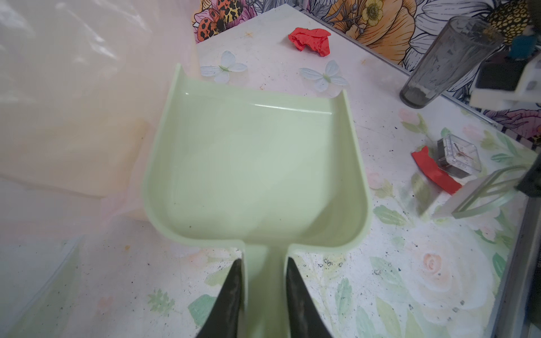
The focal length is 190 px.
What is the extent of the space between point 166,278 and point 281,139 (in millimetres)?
235

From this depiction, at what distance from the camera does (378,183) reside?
33.0cm

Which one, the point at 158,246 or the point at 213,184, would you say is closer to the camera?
the point at 213,184

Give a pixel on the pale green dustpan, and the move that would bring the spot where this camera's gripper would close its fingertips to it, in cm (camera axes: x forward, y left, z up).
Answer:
(255,163), offset (4.2, 0.6, 5.0)

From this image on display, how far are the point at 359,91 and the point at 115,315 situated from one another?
0.550 m

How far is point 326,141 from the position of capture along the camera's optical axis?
0.482 ft

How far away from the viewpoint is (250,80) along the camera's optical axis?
42.9 centimetres

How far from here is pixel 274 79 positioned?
1.427ft

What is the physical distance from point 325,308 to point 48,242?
1.243ft

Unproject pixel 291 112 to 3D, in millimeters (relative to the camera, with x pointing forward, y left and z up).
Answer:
(158, -23, 39)

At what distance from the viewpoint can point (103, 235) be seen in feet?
0.875

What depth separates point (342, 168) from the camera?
129 mm

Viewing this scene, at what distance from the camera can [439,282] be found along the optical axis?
0.265m

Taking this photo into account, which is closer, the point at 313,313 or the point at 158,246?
the point at 313,313

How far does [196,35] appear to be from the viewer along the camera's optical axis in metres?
0.489

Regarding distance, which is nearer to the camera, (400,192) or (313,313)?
(313,313)

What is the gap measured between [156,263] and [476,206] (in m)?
0.421

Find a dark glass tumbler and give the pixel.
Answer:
[448, 58]

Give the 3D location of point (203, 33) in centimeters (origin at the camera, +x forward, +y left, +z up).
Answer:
(49.6, 15.9, 31.6)
